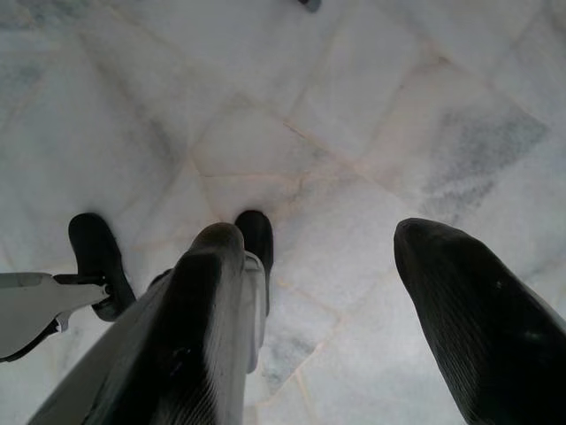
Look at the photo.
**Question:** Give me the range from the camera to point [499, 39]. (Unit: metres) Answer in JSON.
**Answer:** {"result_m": 0.632}

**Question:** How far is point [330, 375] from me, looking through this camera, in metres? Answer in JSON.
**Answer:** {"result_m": 0.656}

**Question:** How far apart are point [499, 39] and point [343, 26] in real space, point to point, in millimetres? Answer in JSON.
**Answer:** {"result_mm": 277}

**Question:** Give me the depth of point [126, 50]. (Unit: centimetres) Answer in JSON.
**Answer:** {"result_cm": 63.7}

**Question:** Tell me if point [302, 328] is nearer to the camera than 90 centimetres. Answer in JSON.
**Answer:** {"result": true}

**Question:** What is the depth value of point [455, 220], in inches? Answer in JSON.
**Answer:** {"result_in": 25.2}

